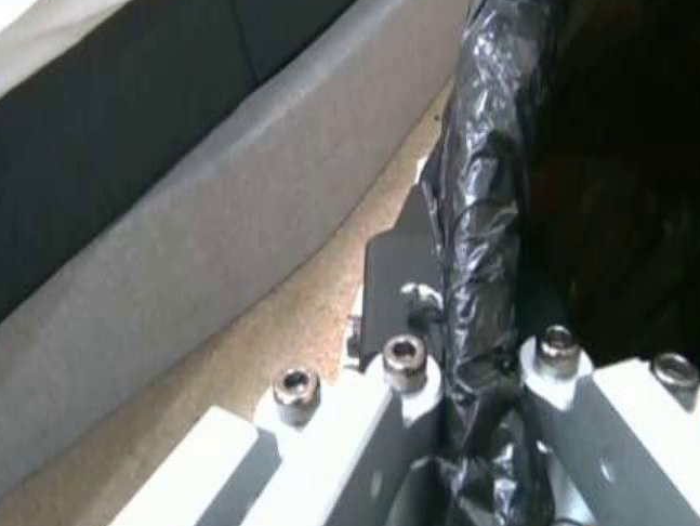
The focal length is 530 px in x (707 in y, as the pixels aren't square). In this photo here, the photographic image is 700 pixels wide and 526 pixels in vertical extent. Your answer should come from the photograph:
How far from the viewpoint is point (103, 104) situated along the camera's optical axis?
447 mm

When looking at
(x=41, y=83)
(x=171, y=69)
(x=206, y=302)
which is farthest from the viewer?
(x=206, y=302)

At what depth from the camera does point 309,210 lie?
62.0 centimetres

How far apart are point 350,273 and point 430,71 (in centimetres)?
24.9

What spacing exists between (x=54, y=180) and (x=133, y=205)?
0.08 metres

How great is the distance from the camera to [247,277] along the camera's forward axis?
610 mm

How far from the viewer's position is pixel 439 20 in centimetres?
70.9

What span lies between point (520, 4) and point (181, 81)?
44.0 cm

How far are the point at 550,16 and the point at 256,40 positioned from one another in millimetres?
473

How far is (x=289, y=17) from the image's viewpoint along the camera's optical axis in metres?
0.56

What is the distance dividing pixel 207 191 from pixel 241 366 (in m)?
0.15

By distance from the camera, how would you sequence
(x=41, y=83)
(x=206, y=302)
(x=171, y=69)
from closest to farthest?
1. (x=41, y=83)
2. (x=171, y=69)
3. (x=206, y=302)

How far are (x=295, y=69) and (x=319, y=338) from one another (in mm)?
218

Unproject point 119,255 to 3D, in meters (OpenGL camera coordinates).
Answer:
(-0.217, 0.005, -0.515)

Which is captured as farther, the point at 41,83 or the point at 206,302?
the point at 206,302

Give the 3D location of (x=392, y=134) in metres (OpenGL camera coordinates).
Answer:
(0.055, 0.124, -0.682)

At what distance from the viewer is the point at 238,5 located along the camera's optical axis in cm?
50.9

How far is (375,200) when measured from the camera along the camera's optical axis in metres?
0.68

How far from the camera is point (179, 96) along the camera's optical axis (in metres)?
0.50

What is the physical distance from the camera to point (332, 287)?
0.62 m

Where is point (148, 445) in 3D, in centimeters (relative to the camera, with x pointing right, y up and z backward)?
(-20.4, -13.9, -55.9)

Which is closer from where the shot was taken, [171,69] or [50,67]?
[50,67]

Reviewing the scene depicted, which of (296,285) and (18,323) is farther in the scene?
(296,285)
